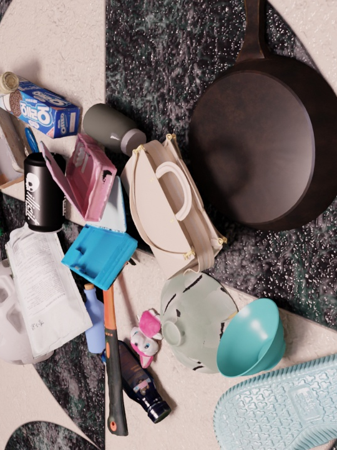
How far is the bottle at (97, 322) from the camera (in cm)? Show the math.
Edges: (92, 285), (94, 354)
True span ≈ 13.3 cm
Span in the image = √((94 - 92)² + (354 - 285)²) = 69 px
Focal length ≈ 570 px
Distance = focal length · true span / span in the image = 570 · 13.3 / 69 = 109.9 cm
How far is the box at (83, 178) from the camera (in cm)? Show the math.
Edges: (41, 142), (99, 221)
True span ≈ 15.7 cm
Span in the image = √((99 - 41)² + (221 - 142)²) = 98 px
Distance = focal length · true span / span in the image = 570 · 15.7 / 98 = 91.3 cm
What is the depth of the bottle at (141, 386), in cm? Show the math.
Edges: (118, 341), (168, 415)
True span ≈ 16.0 cm
Span in the image = √((168 - 118)² + (415 - 341)²) = 89 px
Distance = focal length · true span / span in the image = 570 · 16.0 / 89 = 102.5 cm
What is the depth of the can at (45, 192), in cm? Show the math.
Edges: (39, 152), (39, 232)
True span ≈ 15.5 cm
Span in the image = 232 - 152 = 80 px
Distance = focal length · true span / span in the image = 570 · 15.5 / 80 = 110.4 cm
